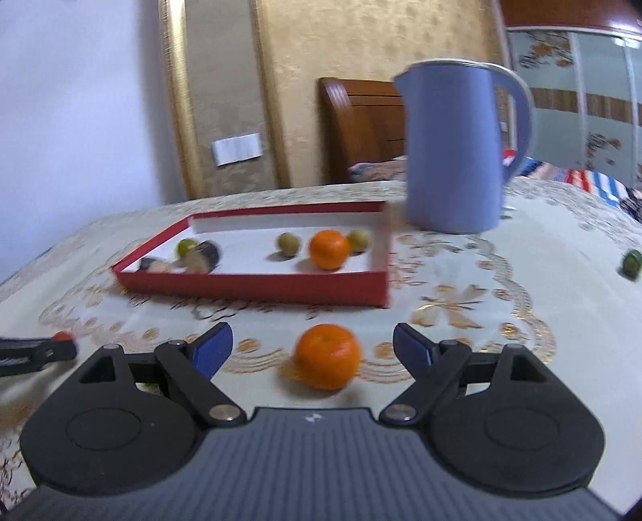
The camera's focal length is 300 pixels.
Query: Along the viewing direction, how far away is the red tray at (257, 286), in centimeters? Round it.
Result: 27 cm
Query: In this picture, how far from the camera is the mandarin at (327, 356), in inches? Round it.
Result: 7 in
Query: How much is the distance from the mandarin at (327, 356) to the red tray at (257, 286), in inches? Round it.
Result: 5 in
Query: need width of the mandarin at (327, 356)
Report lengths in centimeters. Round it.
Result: 4 cm
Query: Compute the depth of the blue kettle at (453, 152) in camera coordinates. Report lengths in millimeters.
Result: 338 mm
